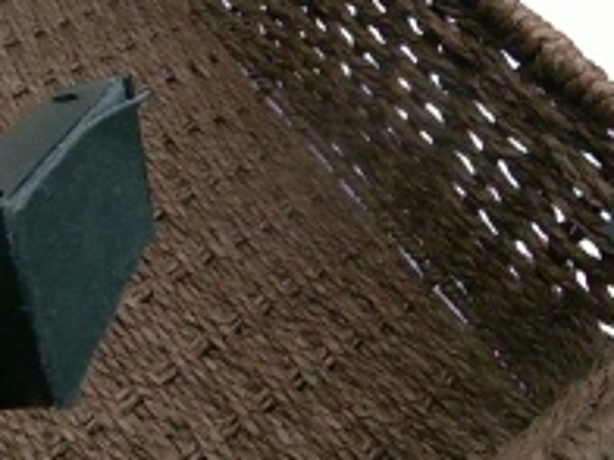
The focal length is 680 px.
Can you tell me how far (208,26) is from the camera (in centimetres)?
28.4

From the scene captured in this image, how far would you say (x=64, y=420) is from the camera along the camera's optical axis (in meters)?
0.21

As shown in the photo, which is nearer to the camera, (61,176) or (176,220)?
(61,176)

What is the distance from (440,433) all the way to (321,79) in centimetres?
12.1

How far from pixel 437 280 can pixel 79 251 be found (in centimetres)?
15.8

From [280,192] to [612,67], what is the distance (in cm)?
15.6

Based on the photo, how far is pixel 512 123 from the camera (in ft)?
0.50

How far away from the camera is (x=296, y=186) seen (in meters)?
0.25

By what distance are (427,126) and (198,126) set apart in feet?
0.35

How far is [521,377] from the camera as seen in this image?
212mm

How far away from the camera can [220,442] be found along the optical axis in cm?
20.8

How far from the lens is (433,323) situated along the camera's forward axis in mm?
225

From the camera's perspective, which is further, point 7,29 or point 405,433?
point 7,29

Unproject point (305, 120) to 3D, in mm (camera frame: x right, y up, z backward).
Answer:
(0, 42, -256)

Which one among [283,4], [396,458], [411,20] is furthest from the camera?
[283,4]

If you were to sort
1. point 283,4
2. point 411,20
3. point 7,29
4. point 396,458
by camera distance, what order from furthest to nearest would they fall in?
point 7,29, point 283,4, point 396,458, point 411,20

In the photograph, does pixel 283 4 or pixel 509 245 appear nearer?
pixel 509 245

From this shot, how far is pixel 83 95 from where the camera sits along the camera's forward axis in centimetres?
9.9

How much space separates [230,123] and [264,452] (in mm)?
121

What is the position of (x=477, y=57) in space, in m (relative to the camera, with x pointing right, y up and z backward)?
(0.039, 0.039, -0.151)

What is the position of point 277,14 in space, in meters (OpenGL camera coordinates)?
(-0.010, 0.076, -0.235)

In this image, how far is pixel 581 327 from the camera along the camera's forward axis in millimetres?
169

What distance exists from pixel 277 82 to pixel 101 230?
177 millimetres
